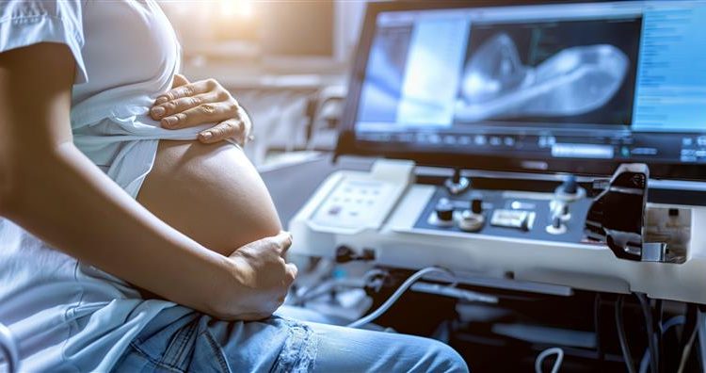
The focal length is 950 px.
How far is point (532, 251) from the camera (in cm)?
127.9
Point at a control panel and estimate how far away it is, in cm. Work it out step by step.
Pixel: (506, 214)
Edge pixels: (424, 210), (584, 218)
Size in pixels = sqrt((584 - 424)**2 + (218 - 210)**2) = 160 px
Actual size ~ 23.0 cm
Distance = focal length * actual size / size in pixels = 950 * 23.0 / 160 = 136.6 cm
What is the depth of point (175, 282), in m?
1.03
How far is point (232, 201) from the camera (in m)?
1.11
